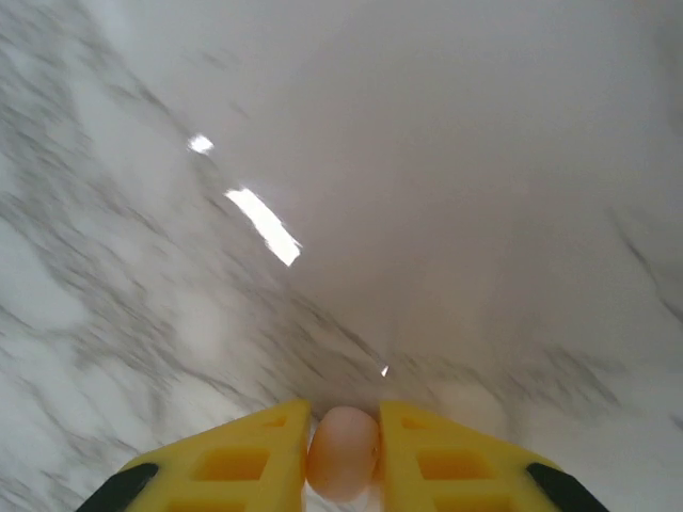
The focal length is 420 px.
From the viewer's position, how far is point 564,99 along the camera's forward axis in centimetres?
6.6

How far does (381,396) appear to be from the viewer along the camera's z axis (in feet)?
0.301

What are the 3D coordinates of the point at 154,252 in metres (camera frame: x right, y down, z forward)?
(-0.040, -0.002, 0.091)

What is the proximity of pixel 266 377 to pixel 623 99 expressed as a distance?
86mm

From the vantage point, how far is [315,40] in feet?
0.229

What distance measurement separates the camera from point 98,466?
12.0cm

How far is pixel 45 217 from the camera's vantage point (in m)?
0.093

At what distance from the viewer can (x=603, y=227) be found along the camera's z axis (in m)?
0.071

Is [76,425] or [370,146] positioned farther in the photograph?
[76,425]

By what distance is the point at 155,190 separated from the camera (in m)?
0.085

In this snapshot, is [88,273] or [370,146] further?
[88,273]

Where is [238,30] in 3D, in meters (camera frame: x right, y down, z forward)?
(-0.018, -0.039, 0.072)

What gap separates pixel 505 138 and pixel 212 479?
7.5 centimetres

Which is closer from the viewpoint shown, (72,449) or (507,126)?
(507,126)

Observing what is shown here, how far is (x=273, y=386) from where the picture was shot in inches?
3.80

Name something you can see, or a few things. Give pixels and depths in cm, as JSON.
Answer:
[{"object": "salmon-pink earbud", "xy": [345, 450], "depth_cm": 8.7}]

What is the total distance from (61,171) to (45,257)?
23 mm
